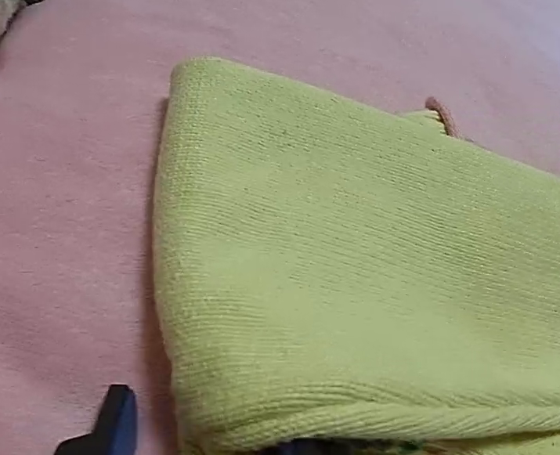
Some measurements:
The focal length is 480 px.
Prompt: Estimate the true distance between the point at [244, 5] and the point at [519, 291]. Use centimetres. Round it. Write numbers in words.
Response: eighteen centimetres

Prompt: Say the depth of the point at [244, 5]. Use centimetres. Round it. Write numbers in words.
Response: twenty-two centimetres

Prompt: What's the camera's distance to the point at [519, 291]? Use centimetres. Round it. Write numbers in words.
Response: fourteen centimetres

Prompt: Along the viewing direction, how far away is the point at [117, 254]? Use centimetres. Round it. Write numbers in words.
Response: thirteen centimetres

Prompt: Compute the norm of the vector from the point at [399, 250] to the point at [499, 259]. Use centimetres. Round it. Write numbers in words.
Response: four centimetres

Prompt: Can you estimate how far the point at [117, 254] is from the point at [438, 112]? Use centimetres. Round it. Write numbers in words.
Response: sixteen centimetres

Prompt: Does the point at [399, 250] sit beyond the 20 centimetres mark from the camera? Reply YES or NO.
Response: NO

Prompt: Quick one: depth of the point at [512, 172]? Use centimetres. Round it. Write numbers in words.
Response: sixteen centimetres

